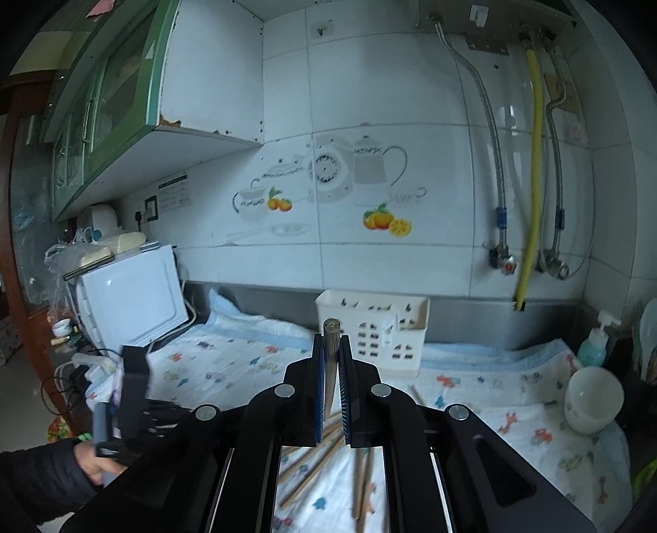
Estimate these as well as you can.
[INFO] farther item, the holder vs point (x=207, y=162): point (x=207, y=162)
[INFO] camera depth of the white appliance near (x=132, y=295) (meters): 0.511
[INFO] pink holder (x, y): not in frame
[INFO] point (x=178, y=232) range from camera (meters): 0.711
